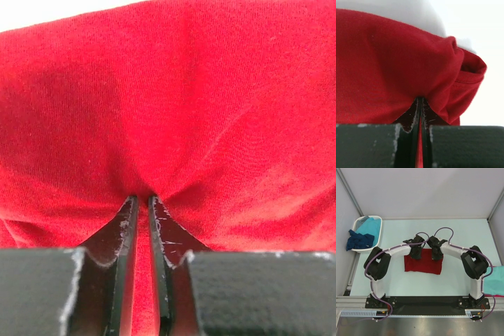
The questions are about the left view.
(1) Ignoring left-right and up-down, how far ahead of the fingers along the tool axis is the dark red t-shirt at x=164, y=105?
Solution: 0.7 cm
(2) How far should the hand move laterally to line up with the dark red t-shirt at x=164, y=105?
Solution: Right 1.0 cm
